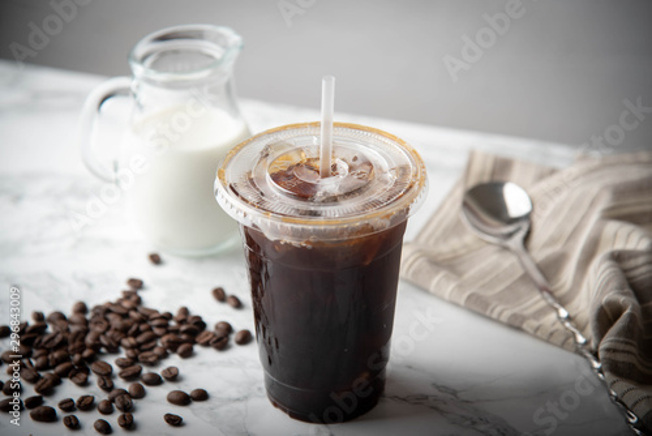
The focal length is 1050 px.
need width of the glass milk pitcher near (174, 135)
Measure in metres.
Around 0.099m across.
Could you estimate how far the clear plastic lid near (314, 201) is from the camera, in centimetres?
Close to 48.6cm.
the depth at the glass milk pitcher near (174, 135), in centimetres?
Somewhere near 62.6cm.
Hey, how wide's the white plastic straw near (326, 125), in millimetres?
Around 5mm, I'd say.
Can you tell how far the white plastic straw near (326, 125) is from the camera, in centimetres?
The camera is 49.3cm from the white plastic straw near (326, 125).
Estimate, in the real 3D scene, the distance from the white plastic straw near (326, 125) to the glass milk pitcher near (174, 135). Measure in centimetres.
My estimate is 16.1cm.
